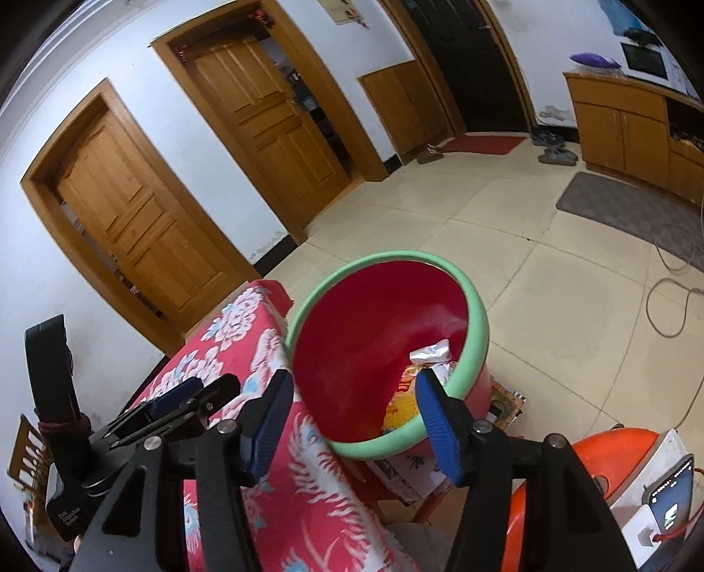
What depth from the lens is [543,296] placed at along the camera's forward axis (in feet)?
2.435

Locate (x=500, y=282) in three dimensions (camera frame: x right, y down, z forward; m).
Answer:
(0.536, -0.084, 0.876)

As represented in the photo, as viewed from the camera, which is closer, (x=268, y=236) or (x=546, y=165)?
(x=546, y=165)

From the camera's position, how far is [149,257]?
5.384ft

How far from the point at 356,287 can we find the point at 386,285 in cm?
4.2

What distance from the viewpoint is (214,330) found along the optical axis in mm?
448

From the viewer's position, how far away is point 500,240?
39.88 inches

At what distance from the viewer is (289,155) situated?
1951 millimetres

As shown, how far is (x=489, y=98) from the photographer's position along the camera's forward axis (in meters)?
1.609

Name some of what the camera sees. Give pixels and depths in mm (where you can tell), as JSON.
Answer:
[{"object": "crumpled silver wrapper", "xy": [431, 352], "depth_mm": 449}, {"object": "phone", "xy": [671, 495]}, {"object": "orange stool", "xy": [616, 445]}]

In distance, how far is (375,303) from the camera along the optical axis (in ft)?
1.291

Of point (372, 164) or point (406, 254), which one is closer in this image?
point (406, 254)

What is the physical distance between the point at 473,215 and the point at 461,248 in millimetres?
271

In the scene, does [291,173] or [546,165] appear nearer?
[546,165]

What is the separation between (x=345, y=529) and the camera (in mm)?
140

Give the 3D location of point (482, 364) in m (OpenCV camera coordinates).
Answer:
(0.103, 0.047, 0.197)

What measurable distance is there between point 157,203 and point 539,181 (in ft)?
8.169

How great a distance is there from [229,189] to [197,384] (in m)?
1.728
